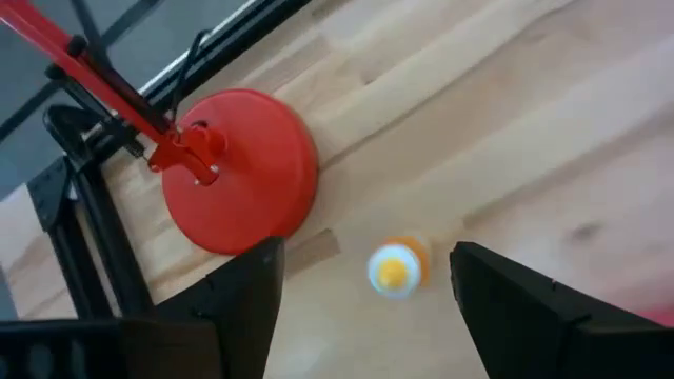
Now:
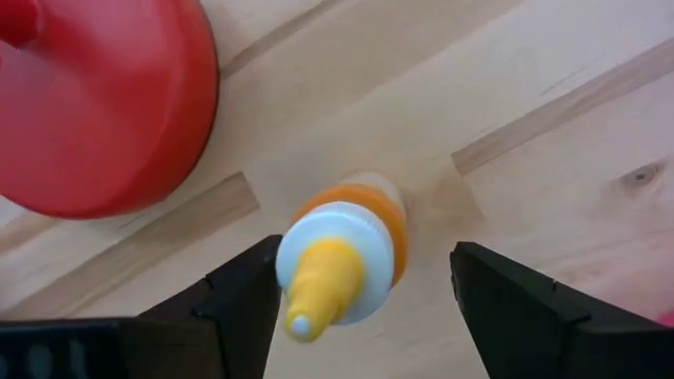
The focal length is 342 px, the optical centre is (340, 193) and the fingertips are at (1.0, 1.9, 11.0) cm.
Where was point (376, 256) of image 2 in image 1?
[409, 268]
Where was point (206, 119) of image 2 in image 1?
[310, 197]
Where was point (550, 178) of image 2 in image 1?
[524, 231]
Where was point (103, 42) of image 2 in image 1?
[259, 154]
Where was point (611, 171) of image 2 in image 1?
[565, 227]
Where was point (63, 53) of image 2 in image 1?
[238, 162]
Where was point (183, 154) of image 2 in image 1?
[297, 217]
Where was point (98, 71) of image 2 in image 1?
[254, 171]
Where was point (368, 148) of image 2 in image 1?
[410, 214]
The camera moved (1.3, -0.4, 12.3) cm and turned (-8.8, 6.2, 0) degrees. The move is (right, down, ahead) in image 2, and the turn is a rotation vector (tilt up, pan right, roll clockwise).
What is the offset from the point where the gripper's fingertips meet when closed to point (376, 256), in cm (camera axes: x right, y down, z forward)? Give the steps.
Match in image 1: (409, 268)
Lens distortion: small
Corrected for the turn = (409, 268) rotated by (8.8, -6.2, 0) degrees = (370, 214)
Parallax in y = 214 - 256 = -42 px
Pixels from centre = 214 - 193 = 21 px
Depth = (focal length * move down - pixels from centre * move ahead) / parallax = (342 * (-0.4) - 21 * 12.3) / (-42) = (-136.8 - 258.3) / (-42) = -395.1 / (-42) = 9.4 cm
Right of the camera = (x - centre x) * depth / focal length = (376 - 340) * 9.4 / 342 = 1.0 cm
Down from the camera = (y - centre y) * depth / focal length = (256 - 193) * 9.4 / 342 = 1.7 cm
From the fingertips = (right, down, depth) - fingertips = (1.0, 1.7, 9.4) - (1.0, 1.9, 11.0) = (0.0, -0.2, -1.6) cm
Between the fingers? yes
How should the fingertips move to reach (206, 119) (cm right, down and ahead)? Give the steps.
Match in image 1: (310, 197)
Lens distortion: small
Corrected for the turn = (310, 197) rotated by (8.8, -6.2, 0) degrees = (272, 144)
Parallax in x = 272 - 206 = 66 px
Pixels from centre = 272 - 340 = -68 px
Depth = (focal length * move right - pixels from centre * move ahead) / parallax = (342 * 1.3 - (-68) * 12.3) / 66 = (444.6 - (-836.4)) / 66 = 1281 / 66 = 19.4 cm
Right of the camera = (x - centre x) * depth / focal length = (206 - 340) * 19.4 / 342 = -7.6 cm
Down from the camera = (y - centre y) * depth / focal length = (119 - 193) * 19.4 / 342 = -4.2 cm
From the fingertips = (right, down, depth) - fingertips = (-7.6, -4.2, 19.4) - (1.0, 1.9, 11.0) = (-8.6, -6.1, 8.4) cm
Between the fingers? no
